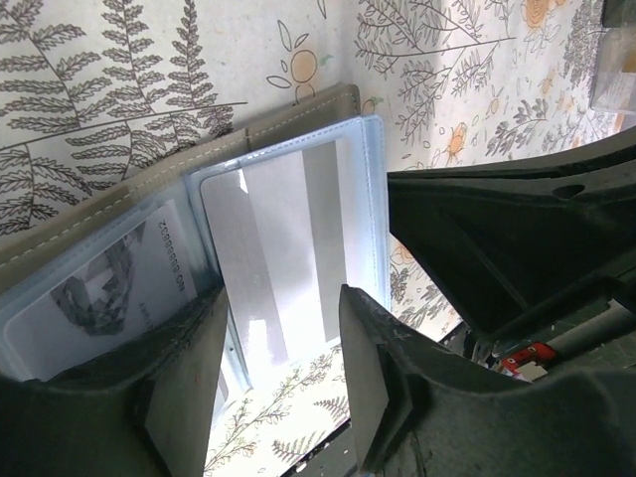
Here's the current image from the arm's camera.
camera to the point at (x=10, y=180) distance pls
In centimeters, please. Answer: Approximately 9 cm
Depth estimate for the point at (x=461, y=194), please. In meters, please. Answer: Approximately 0.16 m
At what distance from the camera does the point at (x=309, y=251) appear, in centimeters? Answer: Approximately 16 cm
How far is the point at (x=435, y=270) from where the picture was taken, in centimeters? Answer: Approximately 18 cm
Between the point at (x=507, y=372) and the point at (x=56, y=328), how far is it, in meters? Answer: Approximately 0.15 m
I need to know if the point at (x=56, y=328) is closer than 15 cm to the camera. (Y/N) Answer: Y
